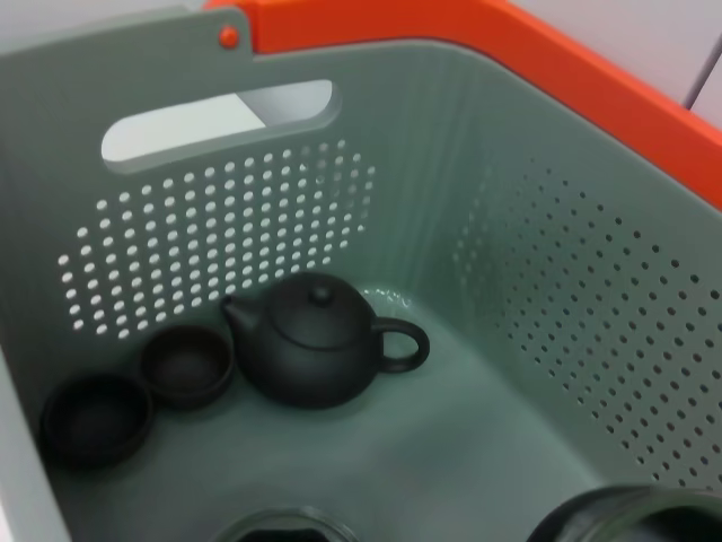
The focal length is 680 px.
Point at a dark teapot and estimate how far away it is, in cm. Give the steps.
Position in the image: (309, 335)
Edge pixels: (239, 365), (384, 317)
Apparent size = √((384 - 239)² + (365 - 317)²) = 153 px
True size ≈ 8.1 cm
Distance from the camera = focal length × true size / apparent size = 680 × 8.1 / 153 = 36.0 cm
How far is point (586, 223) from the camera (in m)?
0.32
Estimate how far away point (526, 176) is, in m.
0.34
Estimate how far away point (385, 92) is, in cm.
34.0
